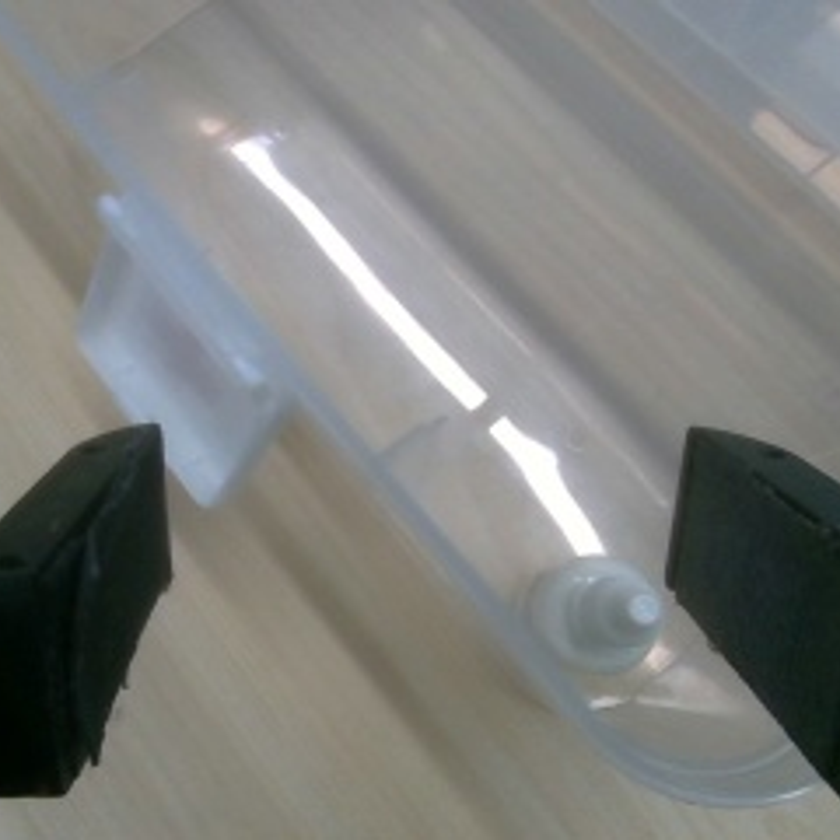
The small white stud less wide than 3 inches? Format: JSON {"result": true}
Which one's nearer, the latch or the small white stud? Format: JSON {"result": "latch"}
